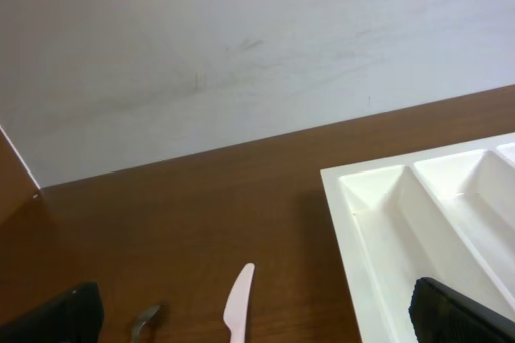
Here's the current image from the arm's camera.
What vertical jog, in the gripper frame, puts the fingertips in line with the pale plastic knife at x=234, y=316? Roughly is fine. 0.16 m down.
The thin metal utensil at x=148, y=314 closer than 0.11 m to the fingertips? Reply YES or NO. NO.
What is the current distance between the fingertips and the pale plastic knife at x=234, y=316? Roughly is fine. Around 0.21 m.
